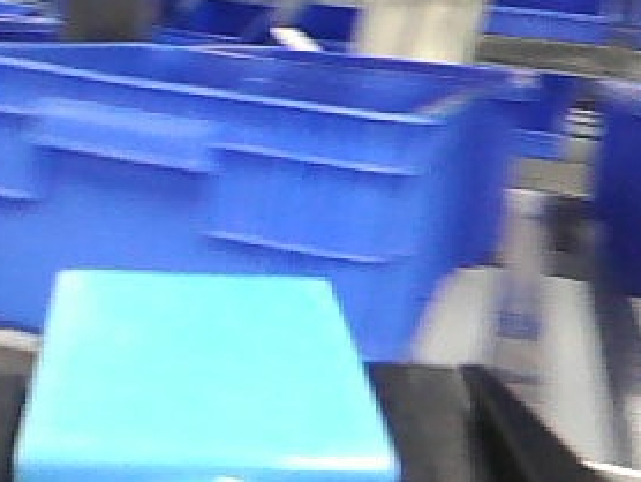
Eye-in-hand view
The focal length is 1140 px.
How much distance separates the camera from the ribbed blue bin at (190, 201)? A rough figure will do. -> The depth is 648 mm.
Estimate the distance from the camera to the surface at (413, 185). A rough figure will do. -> It's 622 mm away.
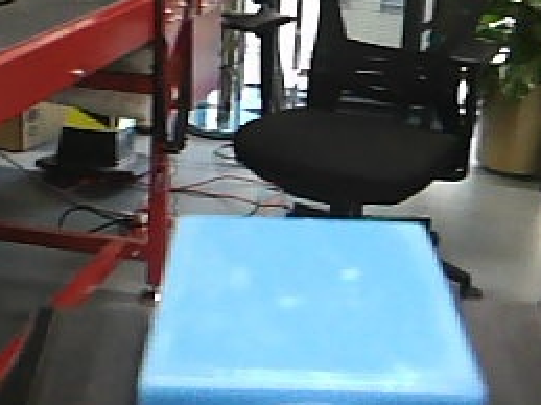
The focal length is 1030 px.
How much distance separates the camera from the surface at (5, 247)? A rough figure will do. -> The depth is 2711 mm.
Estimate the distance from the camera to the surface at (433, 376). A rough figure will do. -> It's 88 mm away.
